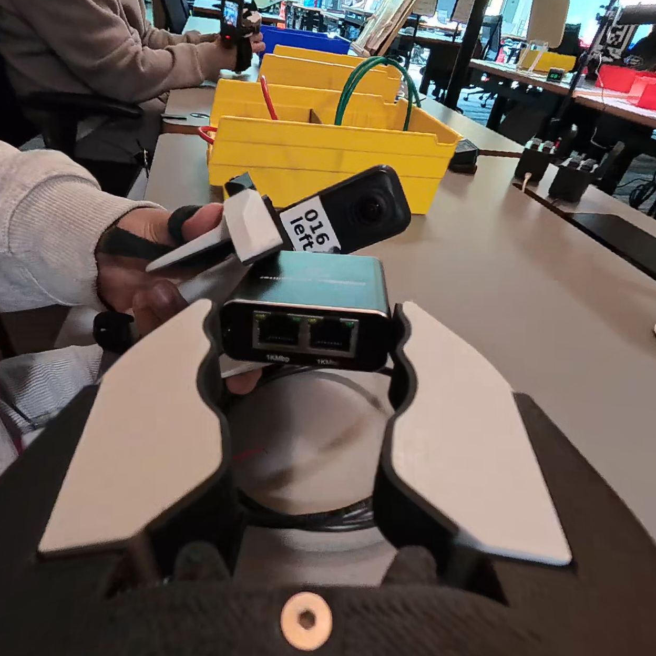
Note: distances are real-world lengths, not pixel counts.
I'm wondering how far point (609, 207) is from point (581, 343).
44.2 centimetres
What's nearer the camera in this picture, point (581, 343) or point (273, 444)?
point (273, 444)
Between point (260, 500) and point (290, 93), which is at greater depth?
point (290, 93)
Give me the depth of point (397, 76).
94.0 centimetres
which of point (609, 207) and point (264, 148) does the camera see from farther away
point (609, 207)
